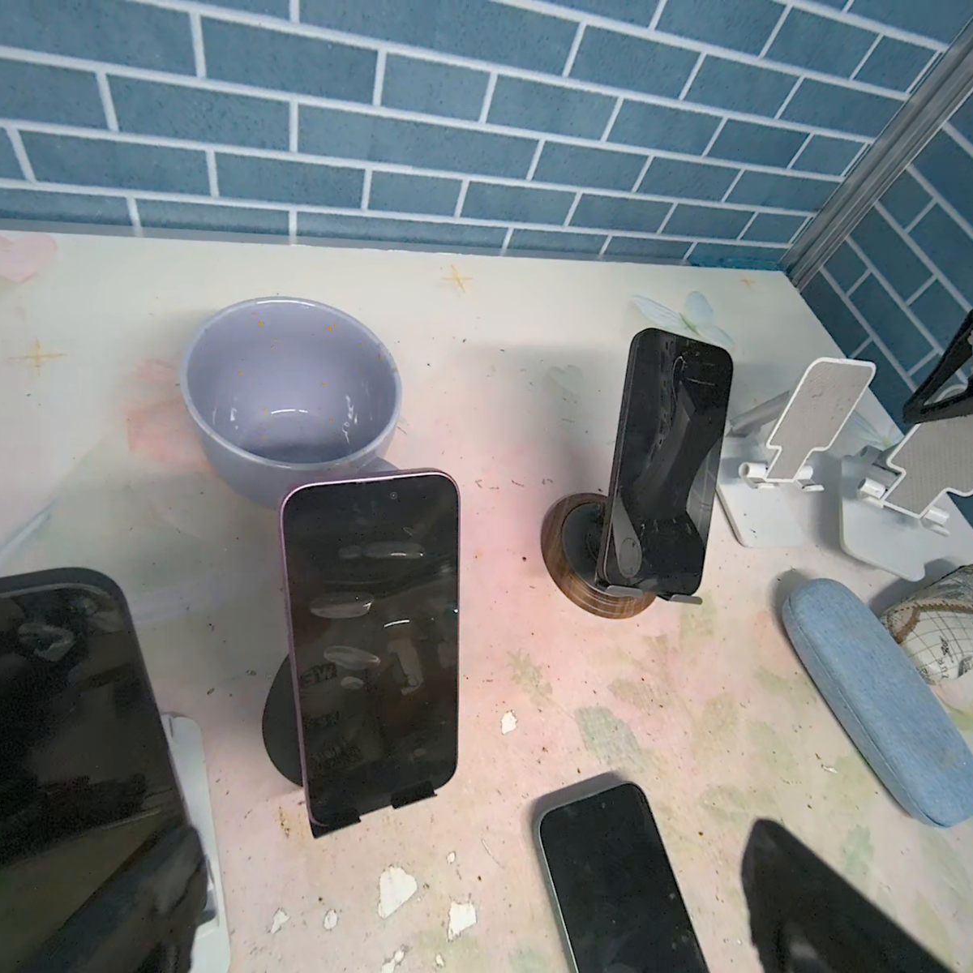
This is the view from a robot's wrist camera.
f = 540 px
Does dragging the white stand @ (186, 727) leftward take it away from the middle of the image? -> yes
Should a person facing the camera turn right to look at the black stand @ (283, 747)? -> yes
